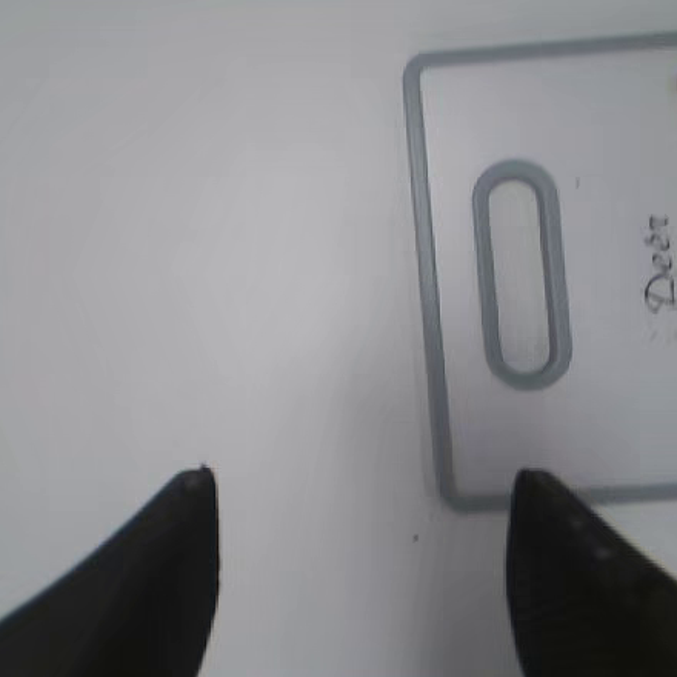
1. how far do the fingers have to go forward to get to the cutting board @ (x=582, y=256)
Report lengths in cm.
24.2 centimetres
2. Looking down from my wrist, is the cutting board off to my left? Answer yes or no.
No
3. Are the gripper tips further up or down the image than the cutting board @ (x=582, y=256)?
Down
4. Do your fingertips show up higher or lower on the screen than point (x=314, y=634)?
Higher
